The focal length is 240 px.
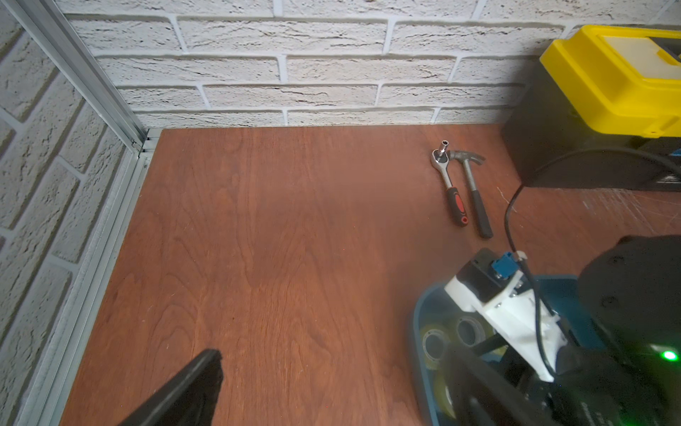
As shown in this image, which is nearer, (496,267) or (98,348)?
(496,267)

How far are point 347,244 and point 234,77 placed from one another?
1.100 ft

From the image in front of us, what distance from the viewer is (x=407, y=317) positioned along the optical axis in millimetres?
318

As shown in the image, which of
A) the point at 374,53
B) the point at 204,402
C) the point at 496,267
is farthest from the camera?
the point at 374,53

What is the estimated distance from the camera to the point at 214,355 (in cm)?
8.2

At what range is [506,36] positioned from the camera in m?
0.398

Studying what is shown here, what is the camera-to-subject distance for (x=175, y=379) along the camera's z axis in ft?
0.226

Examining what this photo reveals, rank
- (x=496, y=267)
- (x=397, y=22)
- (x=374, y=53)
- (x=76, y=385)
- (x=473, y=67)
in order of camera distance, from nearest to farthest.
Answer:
(x=496, y=267) → (x=76, y=385) → (x=397, y=22) → (x=374, y=53) → (x=473, y=67)

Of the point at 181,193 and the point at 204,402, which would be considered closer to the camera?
the point at 204,402

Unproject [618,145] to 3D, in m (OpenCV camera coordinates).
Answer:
(0.377, -0.091, 0.318)

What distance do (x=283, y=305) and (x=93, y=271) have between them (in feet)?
0.993

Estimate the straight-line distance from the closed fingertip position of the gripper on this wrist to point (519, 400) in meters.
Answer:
0.059

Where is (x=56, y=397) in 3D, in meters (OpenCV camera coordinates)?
(-0.342, 0.205, 0.290)

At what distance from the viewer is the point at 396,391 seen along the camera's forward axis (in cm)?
27.9

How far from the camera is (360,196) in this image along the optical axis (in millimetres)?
409

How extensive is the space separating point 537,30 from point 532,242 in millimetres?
325

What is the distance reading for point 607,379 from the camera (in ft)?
0.575

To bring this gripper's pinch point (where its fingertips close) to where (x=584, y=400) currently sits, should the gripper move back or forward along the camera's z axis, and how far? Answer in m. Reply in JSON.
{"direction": "forward", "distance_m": 0.084}

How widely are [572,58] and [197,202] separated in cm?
59.5

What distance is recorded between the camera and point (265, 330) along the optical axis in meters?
0.305

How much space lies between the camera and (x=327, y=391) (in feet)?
0.907

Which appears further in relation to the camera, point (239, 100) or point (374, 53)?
point (239, 100)

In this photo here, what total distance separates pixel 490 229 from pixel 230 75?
0.495 metres

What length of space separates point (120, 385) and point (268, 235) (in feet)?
0.758

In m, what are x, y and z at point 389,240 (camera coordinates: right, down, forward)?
(0.083, 0.033, 0.370)

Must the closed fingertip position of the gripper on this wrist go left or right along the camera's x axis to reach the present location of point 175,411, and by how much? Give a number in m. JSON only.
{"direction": "left", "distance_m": 0.041}

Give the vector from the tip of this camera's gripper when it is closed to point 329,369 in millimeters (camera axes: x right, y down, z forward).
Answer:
(-8, 120, 192)
